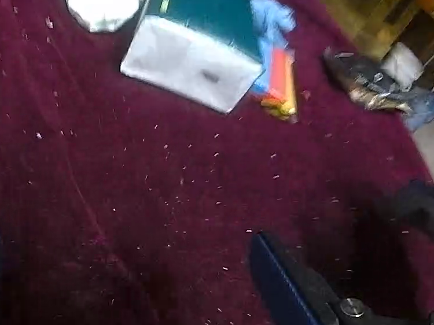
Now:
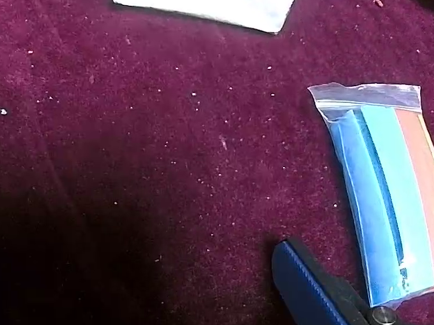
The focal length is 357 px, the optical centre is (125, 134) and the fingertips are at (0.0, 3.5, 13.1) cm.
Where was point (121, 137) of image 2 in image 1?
[118, 168]
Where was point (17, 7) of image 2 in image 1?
[44, 53]
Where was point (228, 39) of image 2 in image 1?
[192, 111]
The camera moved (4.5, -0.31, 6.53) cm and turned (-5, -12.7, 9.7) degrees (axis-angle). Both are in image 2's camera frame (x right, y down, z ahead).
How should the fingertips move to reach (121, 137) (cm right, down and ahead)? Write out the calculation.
Same point in image 1: (118, 168)
Lens distortion: small
Corrected for the turn = (118, 168) rotated by (5, 12.7, -9.7) degrees = (201, 131)
Parallax in x = 201 - 121 = 80 px
Pixels from centre = 201 - 125 = 76 px
Depth = (focal length * move right - pixels from centre * move ahead) / parallax = (357 * 4.5 - 76 * 6.53) / 80 = (1606.5 - 496.28) / 80 = 1110.22 / 80 = 13.9 cm
Right of the camera = (x - centre x) * depth / focal length = (121 - 125) * 13.9 / 357 = -0.2 cm
Down from the camera = (y - centre y) * depth / focal length = (137 - 134) * 13.9 / 357 = 0.1 cm
Offset = (right, down, depth) - fingertips = (-0.2, 0.1, 13.9) - (0.0, 3.5, 13.1) = (-0.2, -3.4, 0.8) cm
Between the fingers? no
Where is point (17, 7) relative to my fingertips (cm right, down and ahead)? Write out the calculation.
Same point in image 1: (44, 53)
Lens distortion: large, but it has little effect on this depth
Corrected for the turn = (44, 53) rotated by (5, 12.7, -9.7) degrees = (108, 31)
Parallax in x = 108 - 17 = 91 px
Pixels from centre = 108 - 125 = -17 px
Depth = (focal length * move right - pixels from centre * move ahead) / parallax = (357 * 4.5 - (-17) * 6.53) / 91 = (1606.5 - (-111.01)) / 91 = 1717.51 / 91 = 18.9 cm
Right of the camera ~ -6.2 cm
Down from the camera ~ -7.3 cm
Offset = (right, down, depth) - fingertips = (-6.2, -7.3, 18.9) - (0.0, 3.5, 13.1) = (-6.2, -10.8, 5.8) cm
Between the fingers? no
